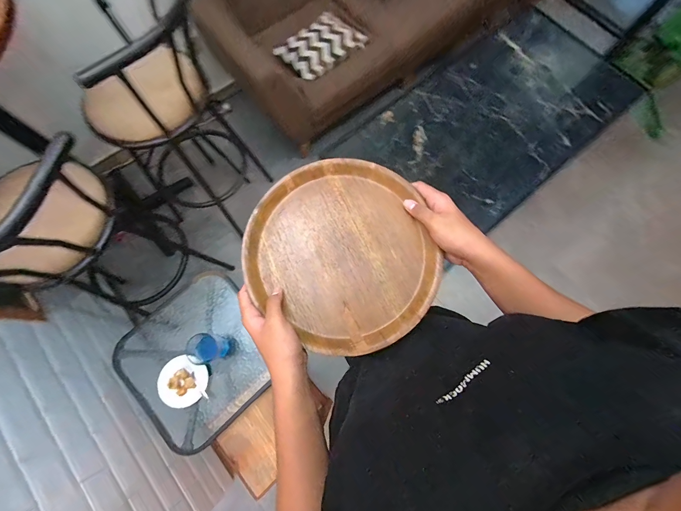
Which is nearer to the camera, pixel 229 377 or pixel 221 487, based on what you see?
pixel 229 377

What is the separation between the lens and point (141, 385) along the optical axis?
36.75 inches

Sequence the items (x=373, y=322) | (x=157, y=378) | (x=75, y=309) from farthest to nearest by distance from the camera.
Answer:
(x=75, y=309) > (x=157, y=378) > (x=373, y=322)

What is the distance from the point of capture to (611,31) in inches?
75.76

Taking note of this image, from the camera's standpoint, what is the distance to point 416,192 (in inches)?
18.20

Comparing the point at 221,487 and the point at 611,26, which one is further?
the point at 611,26

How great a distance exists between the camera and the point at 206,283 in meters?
1.05

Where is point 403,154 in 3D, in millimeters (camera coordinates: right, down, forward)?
(238, -379, 1111)

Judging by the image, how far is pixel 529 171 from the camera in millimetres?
1140

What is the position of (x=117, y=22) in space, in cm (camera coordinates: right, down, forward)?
(-74.7, -78.2, 99.1)

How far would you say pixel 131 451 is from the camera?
2.943 ft

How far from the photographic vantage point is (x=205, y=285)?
104.6cm

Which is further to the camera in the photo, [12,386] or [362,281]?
[12,386]

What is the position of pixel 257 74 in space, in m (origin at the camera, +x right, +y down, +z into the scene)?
(-0.346, -0.758, 1.241)

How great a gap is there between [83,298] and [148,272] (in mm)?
336

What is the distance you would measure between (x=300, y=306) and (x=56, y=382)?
879mm

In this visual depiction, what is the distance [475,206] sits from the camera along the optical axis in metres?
1.12

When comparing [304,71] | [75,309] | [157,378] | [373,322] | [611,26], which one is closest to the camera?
[373,322]

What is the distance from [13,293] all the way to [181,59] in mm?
851

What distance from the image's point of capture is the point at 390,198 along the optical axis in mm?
473

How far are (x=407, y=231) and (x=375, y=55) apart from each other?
4.323ft

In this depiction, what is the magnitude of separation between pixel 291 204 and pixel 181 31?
0.68 meters

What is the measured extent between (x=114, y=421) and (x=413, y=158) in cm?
133.1
